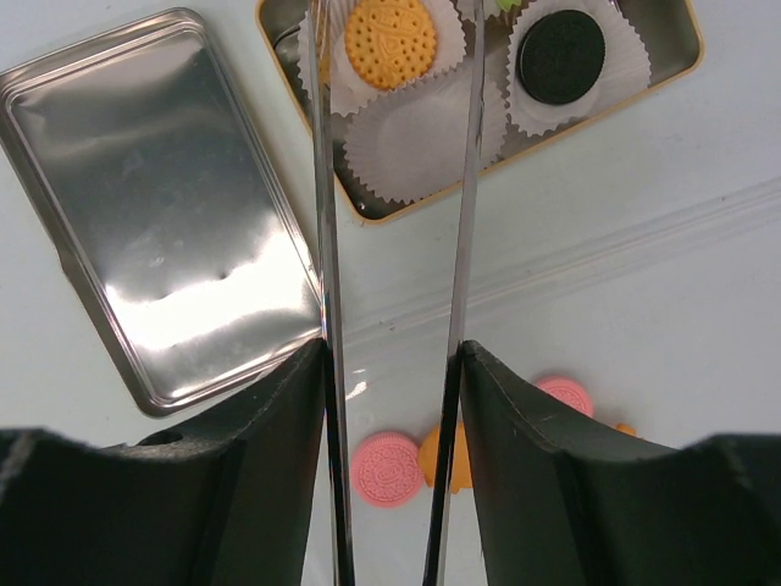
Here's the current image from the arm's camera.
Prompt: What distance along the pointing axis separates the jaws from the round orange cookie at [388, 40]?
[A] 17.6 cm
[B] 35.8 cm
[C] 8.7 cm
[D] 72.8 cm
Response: [A]

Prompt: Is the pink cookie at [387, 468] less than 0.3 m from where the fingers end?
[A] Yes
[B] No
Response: [A]

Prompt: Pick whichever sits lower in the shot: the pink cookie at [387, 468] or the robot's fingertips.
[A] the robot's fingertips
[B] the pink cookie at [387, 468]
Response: [B]

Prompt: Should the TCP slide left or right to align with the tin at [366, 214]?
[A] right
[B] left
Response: [B]

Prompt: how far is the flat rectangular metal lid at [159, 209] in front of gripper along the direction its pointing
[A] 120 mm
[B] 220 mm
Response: [A]

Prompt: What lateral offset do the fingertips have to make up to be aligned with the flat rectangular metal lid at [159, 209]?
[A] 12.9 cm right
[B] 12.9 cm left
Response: [B]

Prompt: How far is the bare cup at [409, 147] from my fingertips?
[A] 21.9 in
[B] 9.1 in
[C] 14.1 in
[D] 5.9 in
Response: [D]

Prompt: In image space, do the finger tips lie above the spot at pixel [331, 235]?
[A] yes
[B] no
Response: [B]

